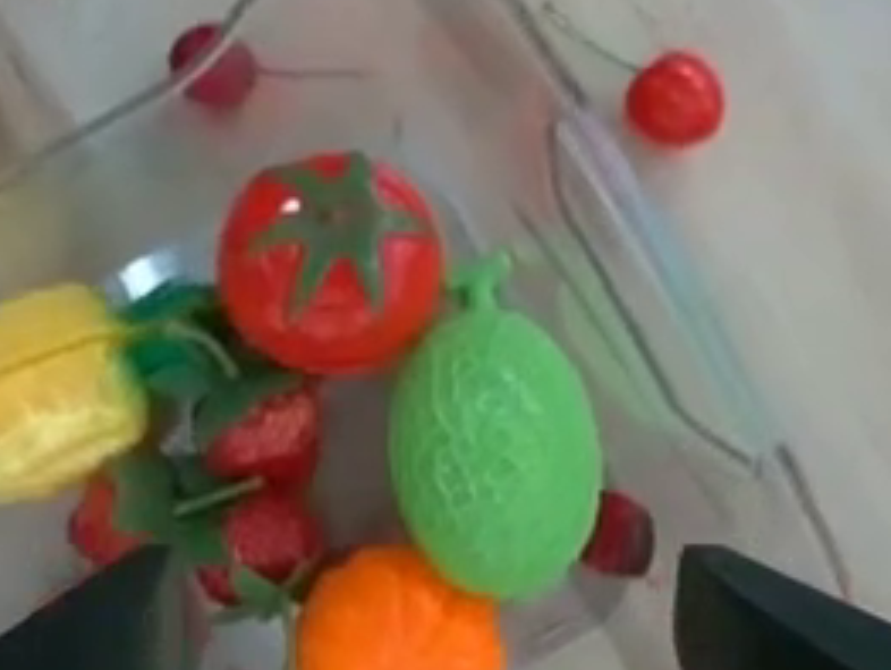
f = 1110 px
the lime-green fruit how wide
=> Around 2.0 inches.
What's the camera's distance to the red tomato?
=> Around 9.8 inches.
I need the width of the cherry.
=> Around 1.0 inches.
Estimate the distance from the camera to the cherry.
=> Around 11.1 inches.
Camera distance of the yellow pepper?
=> Around 10.3 inches.
